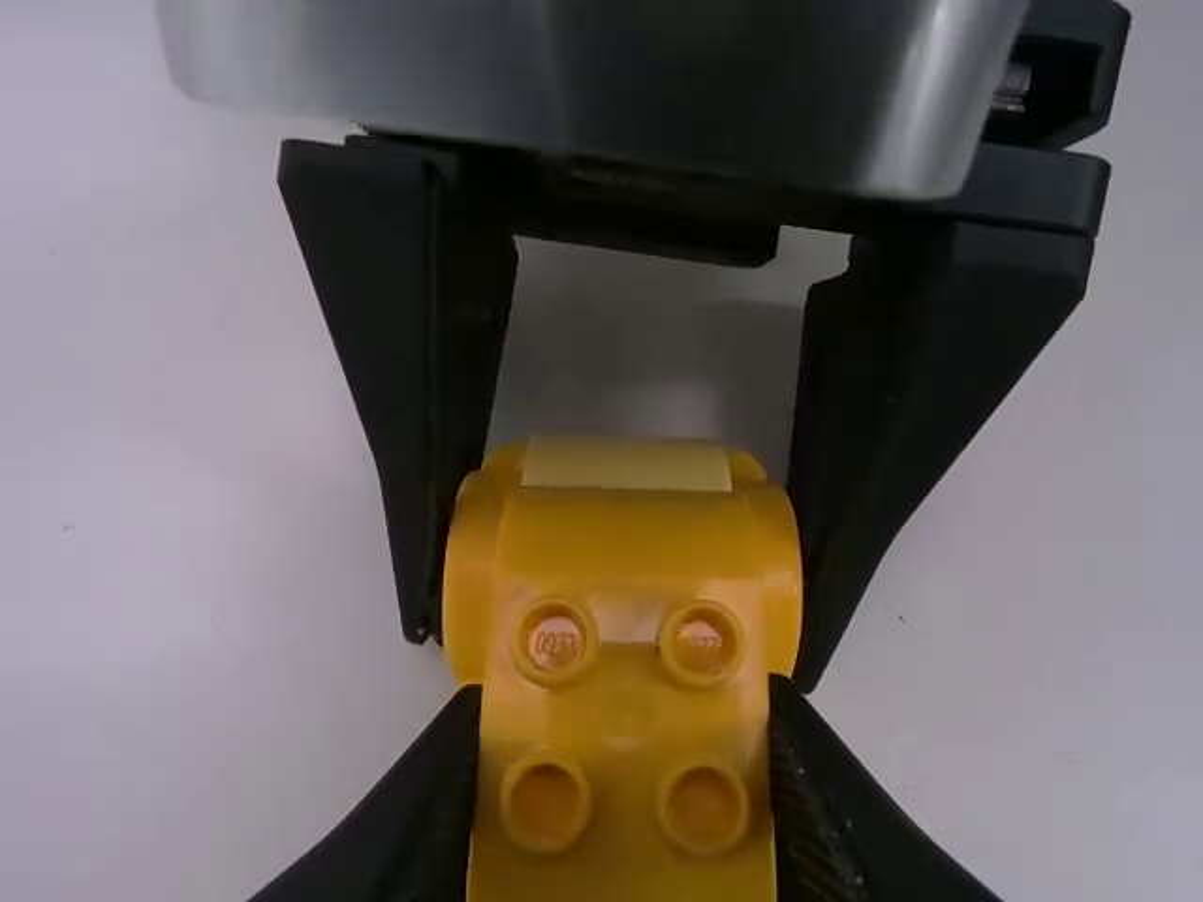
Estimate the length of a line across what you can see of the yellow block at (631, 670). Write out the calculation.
Actual span ≈ 4.3 cm
Endpoints: (453, 670), (790, 670)
Span in the image = 790 - 453 = 337 px
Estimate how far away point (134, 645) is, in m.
0.132
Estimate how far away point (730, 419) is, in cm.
15.2
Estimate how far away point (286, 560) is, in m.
0.139
